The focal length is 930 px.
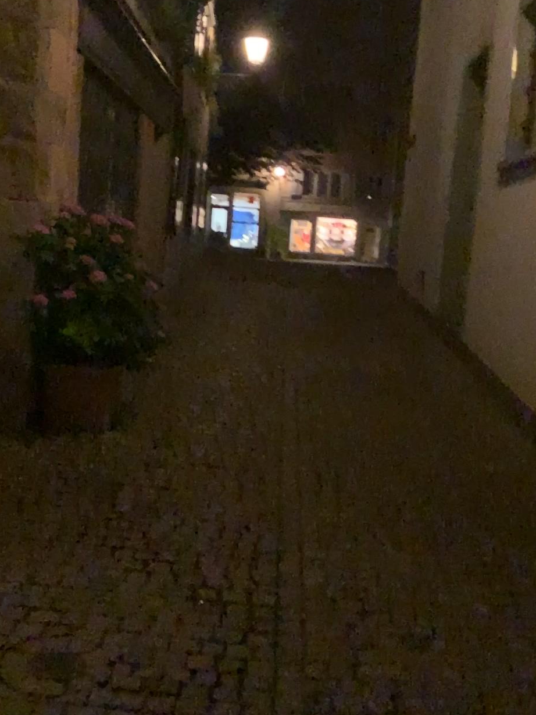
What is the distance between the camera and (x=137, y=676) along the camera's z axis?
9.84 feet

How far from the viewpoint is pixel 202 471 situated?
16.5 ft

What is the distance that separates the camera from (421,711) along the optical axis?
2.90 metres

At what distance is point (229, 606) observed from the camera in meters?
3.55

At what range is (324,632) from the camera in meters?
3.39

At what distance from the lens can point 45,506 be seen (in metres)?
4.30

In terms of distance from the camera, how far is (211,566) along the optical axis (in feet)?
12.7

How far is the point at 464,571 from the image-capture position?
394 centimetres

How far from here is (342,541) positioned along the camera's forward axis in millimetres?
4247
